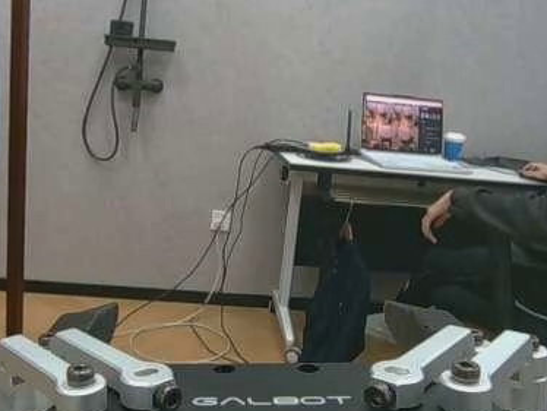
Looking through the camera, the surface at x=457, y=54 is about 8.2 feet away.
The surface at x=468, y=262 appears at a camera distance of 6.1 feet.
In this image, the depth of the surface at x=240, y=233 is roughly 8.3 feet.
Along the camera's viewing axis, the surface at x=544, y=24 is 8.2 feet out.
Seen from the camera, the surface at x=91, y=243 lies at a depth of 8.0 feet.
As the crow flies, the surface at x=240, y=233 to the surface at x=91, y=243 is 2.1 feet.
